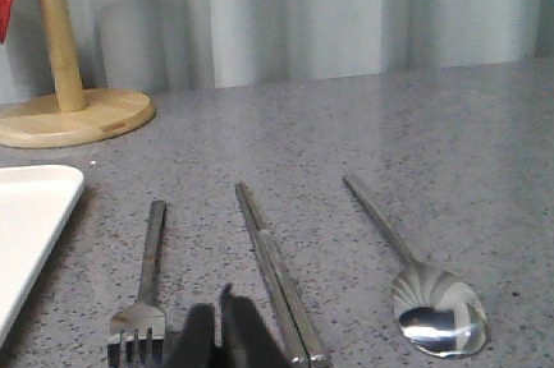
Query: Suppose a tracker confused the two and placed the silver fork at (x=140, y=325) at the spoon at (x=438, y=311)'s location. In the image, is its error toward the right or left?
A) right
B) left
Result: A
Query: To nudge the spoon at (x=438, y=311) with the gripper, which way should the gripper head, left or right, from the camera's view?
A) left
B) right
Result: B
Query: If the camera swivels sideways, in which direction, left or right, is the silver fork at (x=140, y=325) lost before it is ever centred?
A) left
B) right
Result: B
